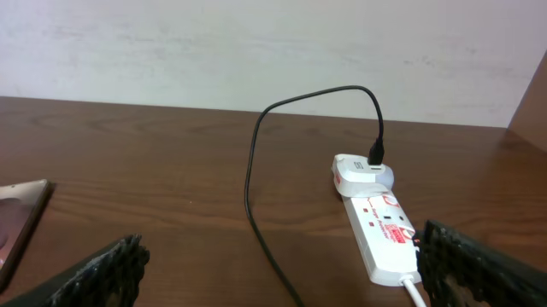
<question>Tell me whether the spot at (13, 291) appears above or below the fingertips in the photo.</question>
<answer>below</answer>
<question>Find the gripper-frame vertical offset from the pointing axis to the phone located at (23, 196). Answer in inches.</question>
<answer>4.5 down</answer>
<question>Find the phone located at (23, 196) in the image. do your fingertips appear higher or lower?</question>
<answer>lower</answer>
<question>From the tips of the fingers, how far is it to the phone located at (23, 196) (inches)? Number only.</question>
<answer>14.9</answer>
